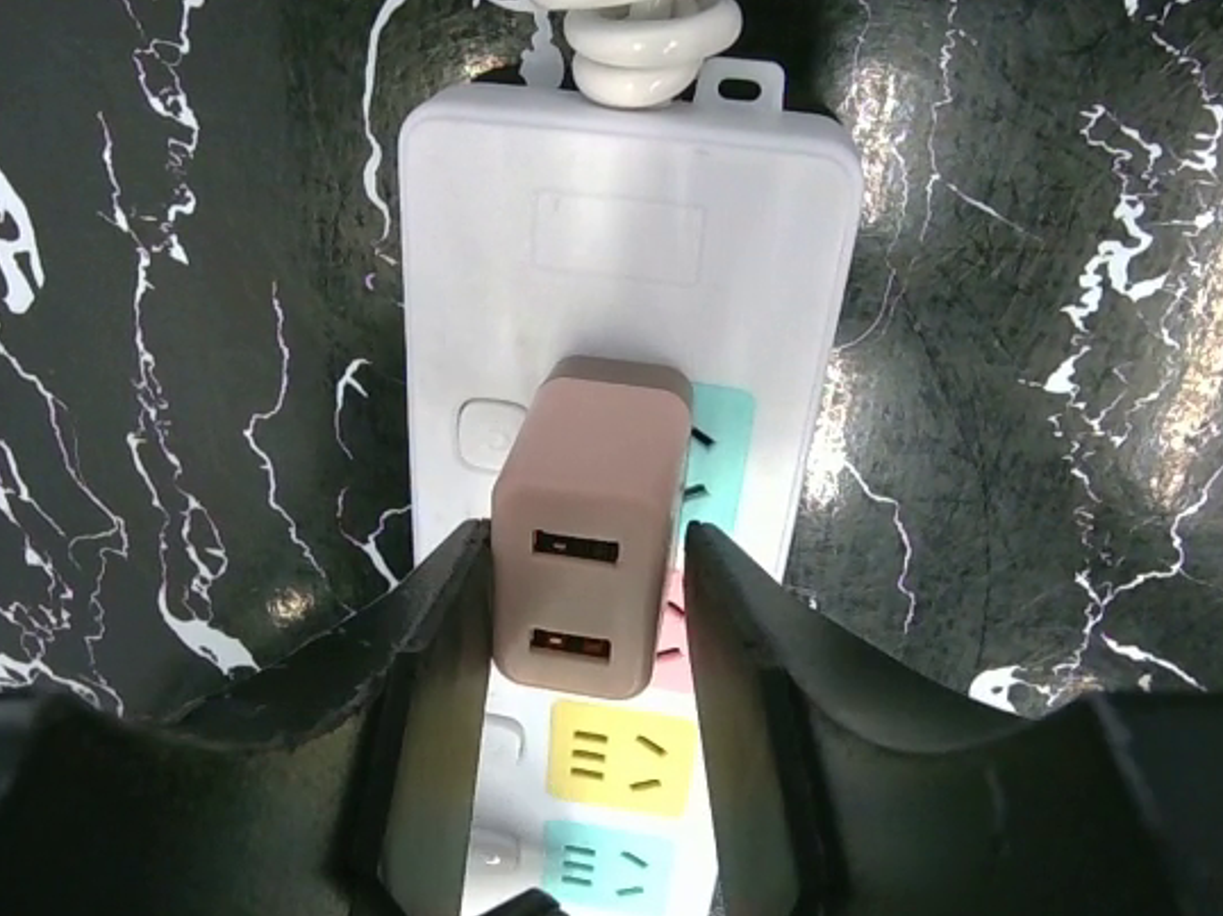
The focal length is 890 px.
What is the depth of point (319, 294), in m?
0.198
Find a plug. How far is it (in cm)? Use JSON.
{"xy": [592, 483], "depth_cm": 12.8}
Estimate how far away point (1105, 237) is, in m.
0.168
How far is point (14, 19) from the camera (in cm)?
18.0
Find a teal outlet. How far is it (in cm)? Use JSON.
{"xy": [601, 869], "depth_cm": 23.1}
